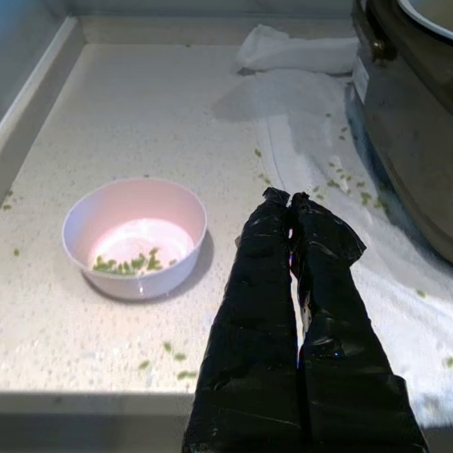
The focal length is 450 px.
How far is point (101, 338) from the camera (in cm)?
35.3
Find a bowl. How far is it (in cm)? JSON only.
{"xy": [136, 224], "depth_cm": 43.2}
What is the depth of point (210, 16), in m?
0.707
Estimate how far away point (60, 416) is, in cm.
34.9
